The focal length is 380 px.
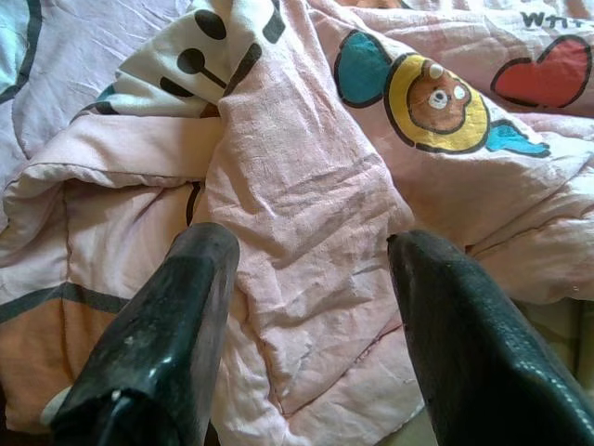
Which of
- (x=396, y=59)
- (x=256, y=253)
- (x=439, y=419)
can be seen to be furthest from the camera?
(x=396, y=59)

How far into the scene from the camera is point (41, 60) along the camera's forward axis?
1.021 ft

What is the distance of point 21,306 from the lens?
0.24 meters

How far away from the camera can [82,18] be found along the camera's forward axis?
1.086ft

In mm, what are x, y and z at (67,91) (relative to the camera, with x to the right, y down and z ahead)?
(-183, -103, 303)

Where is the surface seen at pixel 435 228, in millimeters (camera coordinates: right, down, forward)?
(94, 6, 243)

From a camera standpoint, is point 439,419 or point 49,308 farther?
point 49,308

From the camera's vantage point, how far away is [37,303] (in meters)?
0.24

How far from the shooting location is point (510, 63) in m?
0.29

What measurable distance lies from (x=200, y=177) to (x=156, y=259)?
61 millimetres

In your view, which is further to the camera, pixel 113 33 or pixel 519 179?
pixel 113 33

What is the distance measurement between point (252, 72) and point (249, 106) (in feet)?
0.07

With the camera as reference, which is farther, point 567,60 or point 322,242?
point 567,60

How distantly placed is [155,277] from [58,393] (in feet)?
0.74

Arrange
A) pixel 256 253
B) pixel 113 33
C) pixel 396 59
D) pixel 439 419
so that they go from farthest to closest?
pixel 113 33
pixel 396 59
pixel 256 253
pixel 439 419

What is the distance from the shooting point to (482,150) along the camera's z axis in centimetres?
23.0

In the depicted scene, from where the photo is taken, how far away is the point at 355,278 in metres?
0.24

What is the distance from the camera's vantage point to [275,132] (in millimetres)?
209

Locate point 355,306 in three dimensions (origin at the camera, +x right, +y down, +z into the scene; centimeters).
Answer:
(4.2, 5.7, 24.3)

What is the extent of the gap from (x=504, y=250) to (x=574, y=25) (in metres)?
0.21

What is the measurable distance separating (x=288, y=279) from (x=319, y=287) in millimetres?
22

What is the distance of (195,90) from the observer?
0.834 ft

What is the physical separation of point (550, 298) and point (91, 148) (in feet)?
0.97
